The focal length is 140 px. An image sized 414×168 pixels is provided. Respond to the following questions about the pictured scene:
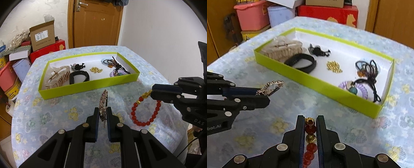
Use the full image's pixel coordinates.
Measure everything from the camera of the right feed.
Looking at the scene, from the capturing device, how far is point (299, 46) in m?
0.291

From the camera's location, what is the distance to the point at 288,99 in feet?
0.748

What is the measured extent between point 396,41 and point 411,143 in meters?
1.018

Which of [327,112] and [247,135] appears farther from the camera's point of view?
[327,112]

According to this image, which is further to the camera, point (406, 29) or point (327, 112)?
point (406, 29)

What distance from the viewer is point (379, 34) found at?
3.049 feet

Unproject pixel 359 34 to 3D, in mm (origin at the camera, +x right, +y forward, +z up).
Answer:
(160, 416, 161)

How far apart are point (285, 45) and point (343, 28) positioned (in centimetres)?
25.3

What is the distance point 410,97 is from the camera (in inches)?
8.86

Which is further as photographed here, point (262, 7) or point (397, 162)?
point (262, 7)

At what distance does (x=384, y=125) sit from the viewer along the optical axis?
188 mm

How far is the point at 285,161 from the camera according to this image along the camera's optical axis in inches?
2.62

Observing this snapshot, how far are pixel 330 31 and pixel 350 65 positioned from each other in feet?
0.642

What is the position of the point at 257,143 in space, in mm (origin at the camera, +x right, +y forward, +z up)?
(-73, 171, -82)

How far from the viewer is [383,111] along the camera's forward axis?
0.206 meters

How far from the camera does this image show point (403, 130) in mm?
177

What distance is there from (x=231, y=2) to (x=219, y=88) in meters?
0.925

